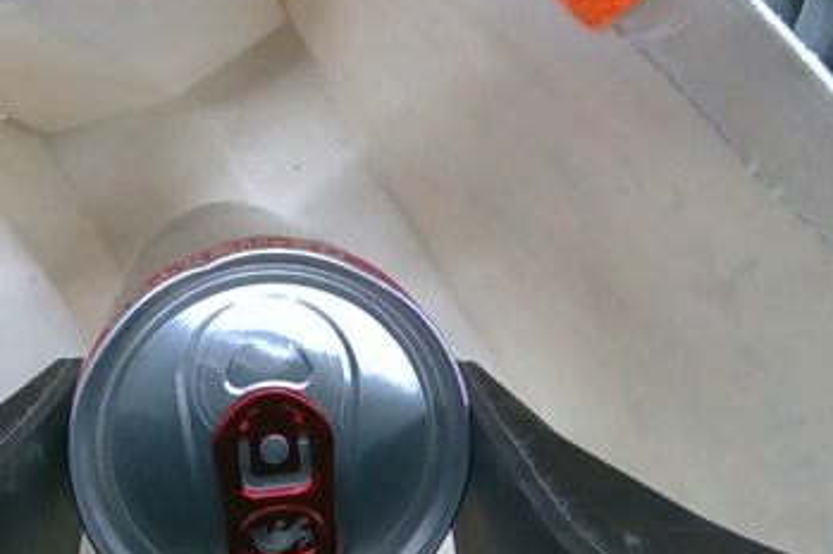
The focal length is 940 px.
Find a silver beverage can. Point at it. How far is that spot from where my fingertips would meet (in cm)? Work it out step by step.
Where the fingertips would meet: pixel (271, 382), depth ≈ 14.9 cm
Silver beverage can: pixel (270, 445), depth ≈ 11.8 cm
Ahead = object depth − fingertip depth = 11.8 − 14.9 = -3.1 cm
Right of the fingertips ≈ 0.1 cm
Down from the fingertips ≈ 0.4 cm
Straight-line distance = √(ahead² + right² + down²) = √((-3.1)² + 0.1² + 0.4²) = 3.1 cm
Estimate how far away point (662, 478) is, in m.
0.25
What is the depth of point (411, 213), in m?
0.36
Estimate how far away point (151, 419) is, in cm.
11.9
